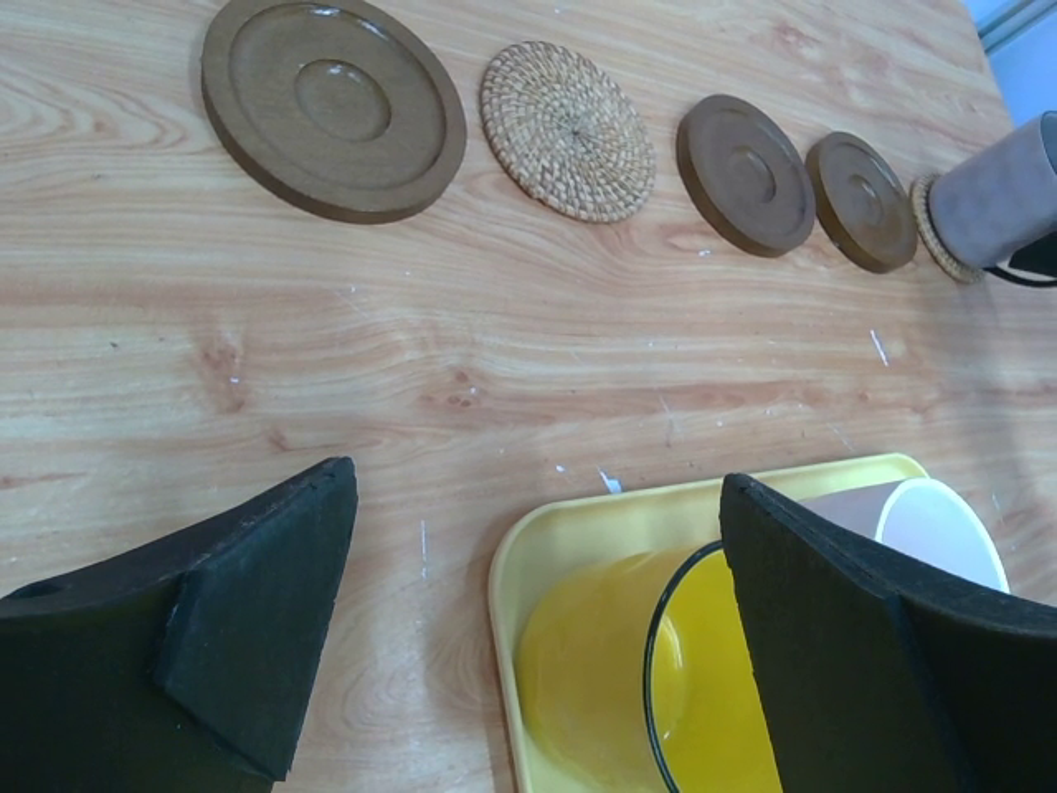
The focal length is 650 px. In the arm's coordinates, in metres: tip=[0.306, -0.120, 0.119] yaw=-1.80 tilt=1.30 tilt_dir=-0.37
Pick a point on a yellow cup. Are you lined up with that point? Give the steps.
Yellow cup: pixel (636, 686)
Where the gripper would land if lowered vertically: (398, 549)
Error right in the picture: about 0.048 m
Error up in the picture: about -0.044 m
Picture right, in the arm's axes = (cos(yaw), sin(yaw)) = (cos(-1.80), sin(-1.80)) = (-0.227, -0.974)
Picture up, in the arm's axes = (-sin(yaw), cos(yaw)) = (0.974, -0.227)
Move = error right * picture right + error up * picture up = 0.048 * (-0.227, -0.974) + (-0.044) * (0.974, -0.227) = (-0.054, -0.037) m
Goal = tip + move = (0.306, -0.120) + (-0.054, -0.037) = (0.252, -0.157) m
Length of the move = sqrt((-0.054)^2 + (-0.037)^2) = 0.065 m
Lined up (within 0.02 m)? 0.065 >= 0.02, so no
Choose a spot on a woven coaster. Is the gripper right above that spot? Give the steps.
Woven coaster: pixel (564, 128)
Where the gripper would land if lowered vertically: (398, 549)
Error right in the picture: about 0.059 m
Error up in the picture: about 0.222 m
Picture right, in the arm's axes = (cos(yaw), sin(yaw)) = (cos(-1.80), sin(-1.80)) = (-0.227, -0.974)
Picture up, in the arm's axes = (-sin(yaw), cos(yaw)) = (0.974, -0.227)
Move = error right * picture right + error up * picture up = 0.059 * (-0.227, -0.974) + 0.222 * (0.974, -0.227) = (0.203, -0.108) m
Goal = tip + move = (0.306, -0.120) + (0.203, -0.108) = (0.509, -0.228) m
Length of the move = sqrt(0.203^2 + (-0.108)^2) = 0.230 m
Lined up (within 0.02 m)? 0.230 >= 0.02, so no
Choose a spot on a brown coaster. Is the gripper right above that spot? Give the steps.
Brown coaster: pixel (327, 99)
Where the gripper would land if lowered vertically: (398, 549)
Error right in the picture: about -0.056 m
Error up in the picture: about 0.180 m
Picture right, in the arm's axes = (cos(yaw), sin(yaw)) = (cos(-1.80), sin(-1.80)) = (-0.227, -0.974)
Picture up, in the arm's axes = (-sin(yaw), cos(yaw)) = (0.974, -0.227)
Move = error right * picture right + error up * picture up = -0.056 * (-0.227, -0.974) + 0.180 * (0.974, -0.227) = (0.188, 0.014) m
Goal = tip + move = (0.306, -0.120) + (0.188, 0.014) = (0.494, -0.106) m
Length of the move = sqrt(0.188^2 + 0.014^2) = 0.189 m
Lined up (within 0.02 m)? 0.189 >= 0.02, so no
